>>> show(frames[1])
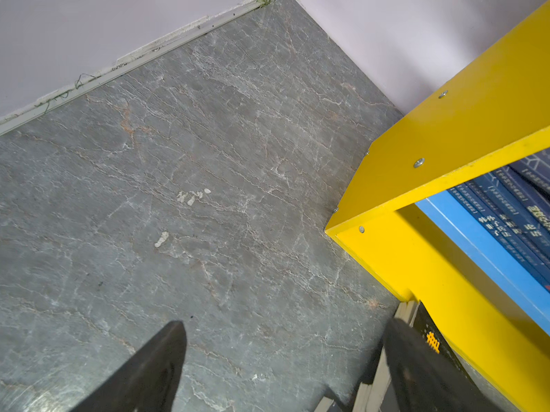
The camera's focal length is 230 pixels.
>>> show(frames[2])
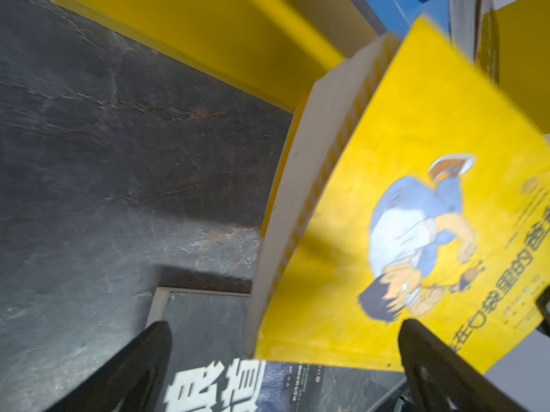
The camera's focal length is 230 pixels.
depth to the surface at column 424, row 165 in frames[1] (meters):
0.206
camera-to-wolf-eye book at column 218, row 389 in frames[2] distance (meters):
0.188
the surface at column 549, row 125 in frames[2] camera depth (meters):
0.308
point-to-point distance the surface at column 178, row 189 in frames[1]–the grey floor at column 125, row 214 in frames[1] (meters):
0.057
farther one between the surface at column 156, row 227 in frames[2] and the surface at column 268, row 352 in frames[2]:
surface at column 156, row 227 in frames[2]
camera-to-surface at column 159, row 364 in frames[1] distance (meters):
0.078
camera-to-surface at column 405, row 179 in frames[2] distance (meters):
0.097
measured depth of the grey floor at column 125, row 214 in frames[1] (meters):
0.240
